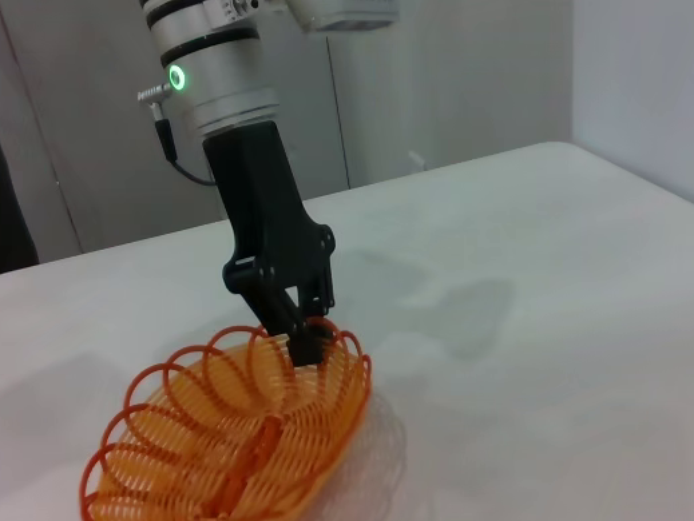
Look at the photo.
Query: What's the 3D distance the spot at pixel (516,315) to the spot at pixel (91,143)? Answer in a sentence.
Result: My estimate is 1.578 meters.
Query: Check which of the spot at pixel (516,315) and the spot at pixel (326,513) is farther from the camera. Answer in a sentence.
Result: It's the spot at pixel (516,315).
Query: Roughly how far is the spot at pixel (326,513) from the spot at pixel (78,227) in the actual scene? Tell me briefly.
Result: Around 1.748 meters, point to point.
Query: how much deeper in the frame is the spot at pixel (91,143) than the spot at pixel (91,333)
Tell me briefly.
Result: Just about 1.323 meters.
Query: Is the spot at pixel (78,227) more distant from the camera than 3 meters? (Y/N)
Result: N
